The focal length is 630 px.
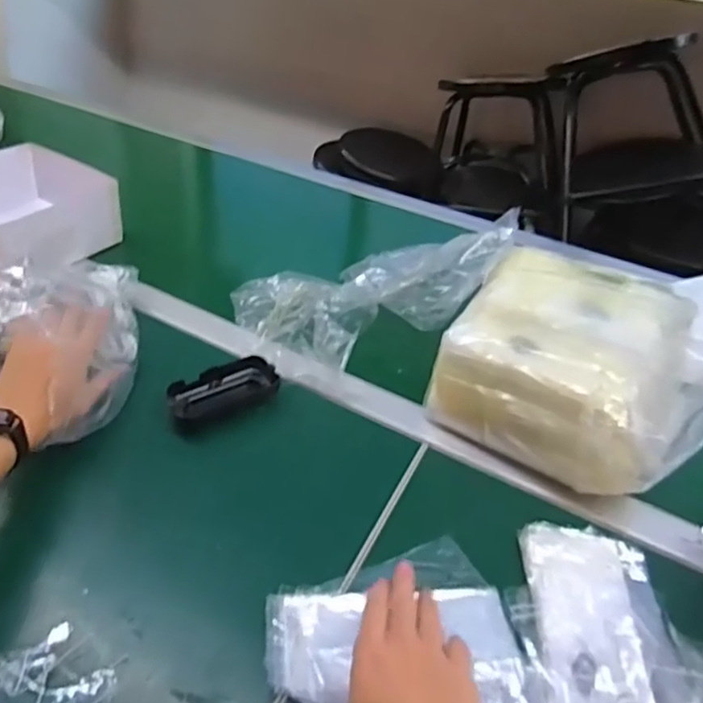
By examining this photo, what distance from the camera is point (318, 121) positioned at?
2517mm

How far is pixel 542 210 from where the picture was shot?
5.024ft

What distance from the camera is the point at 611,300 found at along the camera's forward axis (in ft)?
2.12

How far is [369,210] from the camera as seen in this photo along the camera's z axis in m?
2.17

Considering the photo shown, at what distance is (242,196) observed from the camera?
2.72 meters

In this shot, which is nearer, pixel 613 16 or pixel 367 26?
pixel 613 16

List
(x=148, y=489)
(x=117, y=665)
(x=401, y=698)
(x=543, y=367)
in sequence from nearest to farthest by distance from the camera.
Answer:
1. (x=401, y=698)
2. (x=117, y=665)
3. (x=543, y=367)
4. (x=148, y=489)

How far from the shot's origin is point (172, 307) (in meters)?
0.73

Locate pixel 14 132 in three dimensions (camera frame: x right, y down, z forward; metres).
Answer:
(-1.235, -0.808, 2.125)

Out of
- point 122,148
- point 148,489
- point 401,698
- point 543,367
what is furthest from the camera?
point 122,148

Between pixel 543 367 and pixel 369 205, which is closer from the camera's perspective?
pixel 543 367

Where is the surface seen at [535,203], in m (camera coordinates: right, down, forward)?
(0.453, -0.378, 1.544)

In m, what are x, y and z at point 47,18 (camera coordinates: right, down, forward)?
(-0.989, -1.085, 1.828)

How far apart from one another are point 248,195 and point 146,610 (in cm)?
228.1

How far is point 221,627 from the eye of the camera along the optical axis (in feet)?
2.24

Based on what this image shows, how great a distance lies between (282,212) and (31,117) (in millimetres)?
1092

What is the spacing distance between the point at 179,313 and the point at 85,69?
6.049 feet

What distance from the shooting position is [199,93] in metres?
2.41

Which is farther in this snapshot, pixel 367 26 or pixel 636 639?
pixel 367 26

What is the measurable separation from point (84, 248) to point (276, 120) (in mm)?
1937

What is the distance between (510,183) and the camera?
5.432 ft

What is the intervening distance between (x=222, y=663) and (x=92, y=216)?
0.53 m

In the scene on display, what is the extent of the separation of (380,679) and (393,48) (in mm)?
2322
